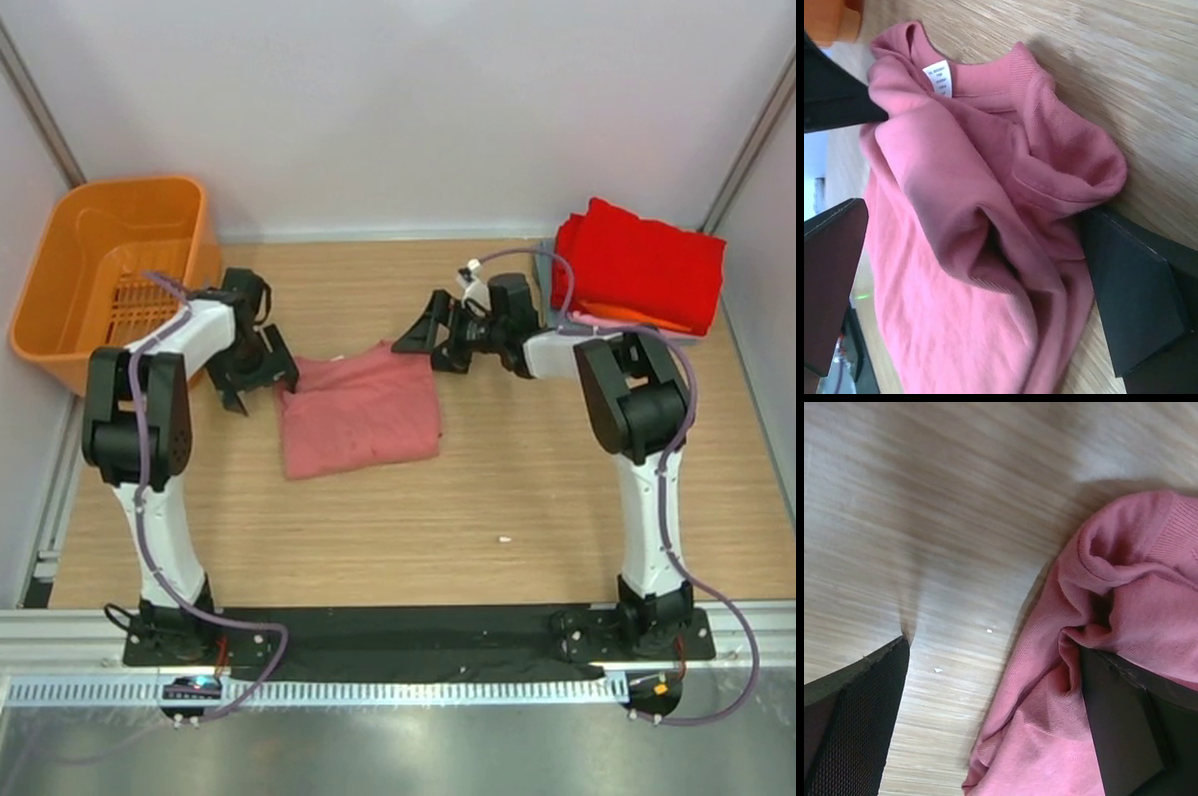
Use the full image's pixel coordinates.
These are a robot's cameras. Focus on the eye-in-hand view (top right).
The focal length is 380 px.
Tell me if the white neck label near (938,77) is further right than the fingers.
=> no
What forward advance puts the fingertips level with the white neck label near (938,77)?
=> roughly 4.1 inches
